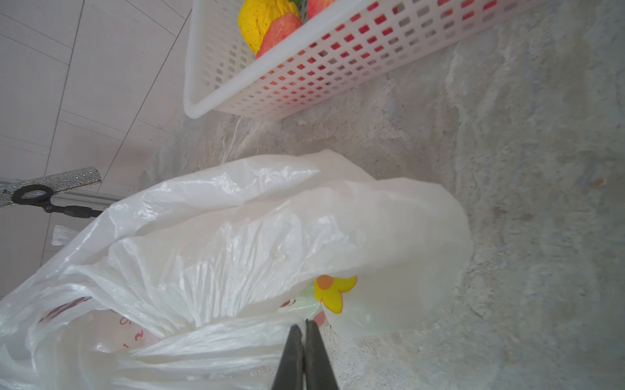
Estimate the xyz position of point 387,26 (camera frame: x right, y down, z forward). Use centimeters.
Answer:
(5.5, -11.0, 14.7)

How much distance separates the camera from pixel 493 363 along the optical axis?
13.8 centimetres

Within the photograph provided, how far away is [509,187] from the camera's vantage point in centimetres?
14.6

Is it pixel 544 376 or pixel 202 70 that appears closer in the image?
pixel 544 376

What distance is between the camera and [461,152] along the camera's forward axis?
0.165m

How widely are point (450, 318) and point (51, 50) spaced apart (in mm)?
676

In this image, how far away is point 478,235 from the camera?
0.152 metres

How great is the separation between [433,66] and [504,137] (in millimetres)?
80

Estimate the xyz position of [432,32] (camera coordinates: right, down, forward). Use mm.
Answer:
(92, -115, 159)

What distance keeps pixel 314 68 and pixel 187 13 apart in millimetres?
362

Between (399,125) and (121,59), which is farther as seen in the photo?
(121,59)

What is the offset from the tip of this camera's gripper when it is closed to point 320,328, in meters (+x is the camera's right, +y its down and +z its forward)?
(0.014, 0.067, 0.121)

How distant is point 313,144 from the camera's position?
10.21 inches

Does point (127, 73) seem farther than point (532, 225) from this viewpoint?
Yes

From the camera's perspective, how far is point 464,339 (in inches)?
5.86

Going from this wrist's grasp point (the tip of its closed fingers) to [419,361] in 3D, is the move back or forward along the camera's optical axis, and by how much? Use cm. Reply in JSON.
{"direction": "forward", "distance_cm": 6.8}

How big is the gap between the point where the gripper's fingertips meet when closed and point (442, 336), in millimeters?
122

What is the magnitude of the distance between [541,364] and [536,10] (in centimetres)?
21.2

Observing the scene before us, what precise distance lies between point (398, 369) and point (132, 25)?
59.1 centimetres

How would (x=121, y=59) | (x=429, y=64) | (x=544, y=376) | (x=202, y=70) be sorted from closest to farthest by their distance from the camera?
(x=544, y=376) → (x=429, y=64) → (x=202, y=70) → (x=121, y=59)

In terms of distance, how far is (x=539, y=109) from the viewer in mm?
142

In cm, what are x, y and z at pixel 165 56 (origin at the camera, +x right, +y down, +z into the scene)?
(-27.7, -26.9, 43.4)

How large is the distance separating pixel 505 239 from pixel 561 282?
0.031 meters

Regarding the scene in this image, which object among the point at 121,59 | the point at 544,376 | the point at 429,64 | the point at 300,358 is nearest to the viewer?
the point at 300,358

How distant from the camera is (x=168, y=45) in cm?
41.9

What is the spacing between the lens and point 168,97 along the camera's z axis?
0.505 metres

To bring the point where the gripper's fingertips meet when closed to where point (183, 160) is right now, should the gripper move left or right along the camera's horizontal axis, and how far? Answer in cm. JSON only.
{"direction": "left", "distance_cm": 28.0}
